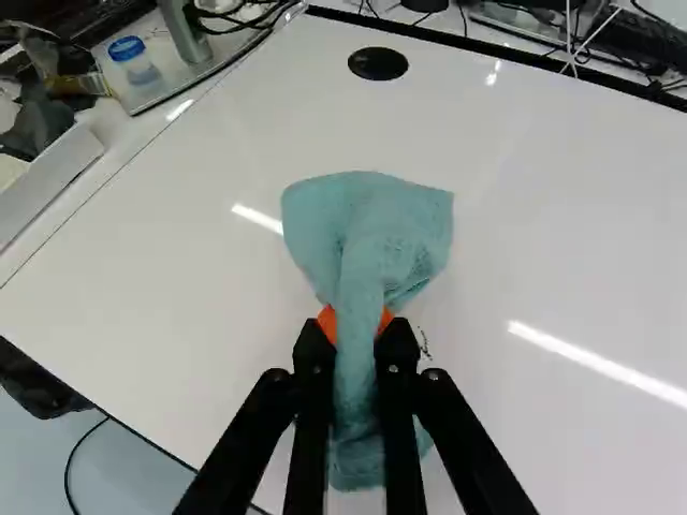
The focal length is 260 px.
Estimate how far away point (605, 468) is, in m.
0.168
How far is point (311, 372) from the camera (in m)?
0.123
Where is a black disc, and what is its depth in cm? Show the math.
Pixel: (378, 63)
Endpoints: (348, 63), (408, 63)
Size in the image = 408 - 348 = 60 px
Real size: about 8.8 cm
Distance from the camera = focal length * real size / size in the image = 260 * 8.8 / 60 = 38.1 cm
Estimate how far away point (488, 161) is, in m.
0.290
